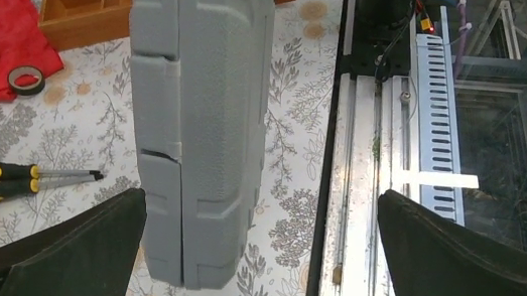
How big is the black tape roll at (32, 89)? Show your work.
Real span ≈ 4.2 cm
Edges: (8, 80), (43, 80)
Apparent span = 43 - 8 = 35 px
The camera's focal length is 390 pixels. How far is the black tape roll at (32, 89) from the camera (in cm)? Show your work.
Depth = focal length · real span / apparent span = 390 · 4.2 / 35 = 46.8 cm
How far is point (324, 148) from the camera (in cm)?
42.8
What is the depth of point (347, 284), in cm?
35.3
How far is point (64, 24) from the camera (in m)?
0.51
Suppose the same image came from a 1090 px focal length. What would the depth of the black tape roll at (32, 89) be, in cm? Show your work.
Depth = focal length · real span / apparent span = 1090 · 4.2 / 35 = 130.8 cm
